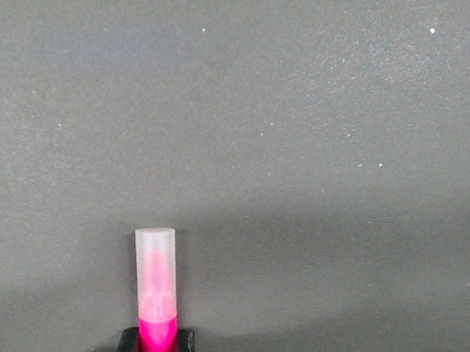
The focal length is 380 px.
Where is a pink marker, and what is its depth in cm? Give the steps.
Pixel: (155, 242)
Edge pixels: (140, 342), (174, 341)
Size in the image = √((174 - 140)² + (342 - 341)²) = 34 px
Actual size ≈ 1.3 cm
Depth = focal length × actual size / size in the image = 380 × 1.3 / 34 = 14.5 cm
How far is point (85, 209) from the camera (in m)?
0.153
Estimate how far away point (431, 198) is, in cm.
16.3
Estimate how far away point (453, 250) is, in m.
0.166
